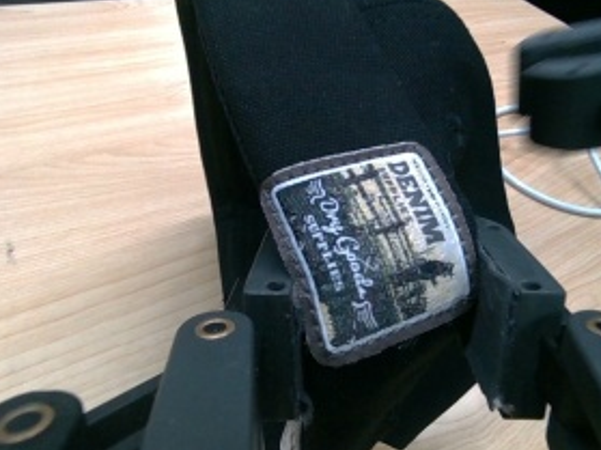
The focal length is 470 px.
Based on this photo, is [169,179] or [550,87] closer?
[550,87]

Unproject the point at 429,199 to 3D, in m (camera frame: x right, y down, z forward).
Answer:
(0.024, -0.005, 0.085)

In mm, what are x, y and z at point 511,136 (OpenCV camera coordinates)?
(175, -73, 374)

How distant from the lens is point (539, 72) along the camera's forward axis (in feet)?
0.375

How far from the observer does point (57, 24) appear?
0.425m

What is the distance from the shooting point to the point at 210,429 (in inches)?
2.04

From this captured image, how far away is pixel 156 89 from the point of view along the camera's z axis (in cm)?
37.1

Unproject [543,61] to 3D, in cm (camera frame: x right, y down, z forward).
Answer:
(6.6, -4.4, 12.1)

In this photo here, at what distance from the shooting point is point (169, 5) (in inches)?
18.65

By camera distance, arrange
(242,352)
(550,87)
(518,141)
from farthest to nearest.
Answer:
(518,141) → (550,87) → (242,352)

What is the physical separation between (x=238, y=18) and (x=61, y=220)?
0.694 ft

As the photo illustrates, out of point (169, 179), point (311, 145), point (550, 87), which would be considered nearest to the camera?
point (311, 145)

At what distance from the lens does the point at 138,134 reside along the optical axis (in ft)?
1.083

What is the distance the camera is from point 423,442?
0.658ft

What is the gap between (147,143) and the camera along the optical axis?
0.324 meters

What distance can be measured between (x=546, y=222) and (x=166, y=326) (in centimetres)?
24.9

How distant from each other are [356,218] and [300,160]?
16 mm

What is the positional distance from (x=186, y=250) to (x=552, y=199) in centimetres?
25.0

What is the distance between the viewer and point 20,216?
0.887ft

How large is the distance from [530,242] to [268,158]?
25.6 cm

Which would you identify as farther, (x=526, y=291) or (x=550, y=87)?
(x=550, y=87)

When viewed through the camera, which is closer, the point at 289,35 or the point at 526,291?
the point at 526,291
